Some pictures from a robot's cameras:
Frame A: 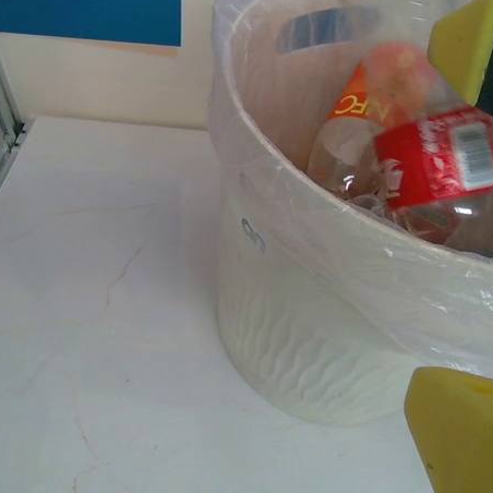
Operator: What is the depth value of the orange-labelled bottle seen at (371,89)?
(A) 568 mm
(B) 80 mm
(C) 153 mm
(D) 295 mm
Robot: D
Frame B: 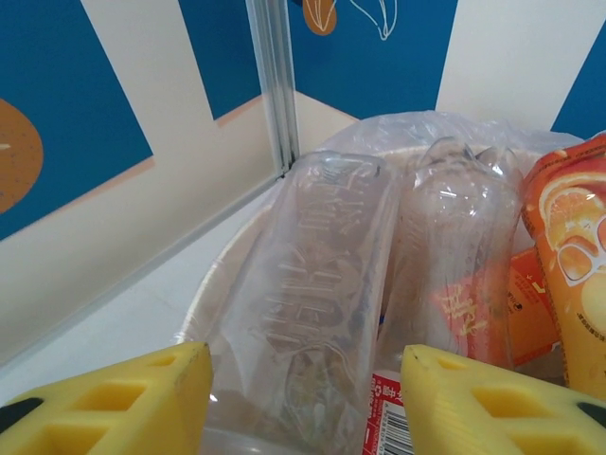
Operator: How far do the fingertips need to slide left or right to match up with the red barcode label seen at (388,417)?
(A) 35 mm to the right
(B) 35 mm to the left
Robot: A
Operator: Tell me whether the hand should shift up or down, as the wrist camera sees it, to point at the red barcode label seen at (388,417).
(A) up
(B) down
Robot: B
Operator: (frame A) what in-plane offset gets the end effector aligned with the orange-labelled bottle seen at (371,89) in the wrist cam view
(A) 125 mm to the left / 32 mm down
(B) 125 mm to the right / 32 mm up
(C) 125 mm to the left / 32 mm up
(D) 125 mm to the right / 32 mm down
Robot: B
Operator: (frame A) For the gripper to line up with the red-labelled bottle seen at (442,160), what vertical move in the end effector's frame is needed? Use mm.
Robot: 6 mm up
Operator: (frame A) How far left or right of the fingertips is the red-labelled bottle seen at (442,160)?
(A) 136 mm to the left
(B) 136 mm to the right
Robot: B
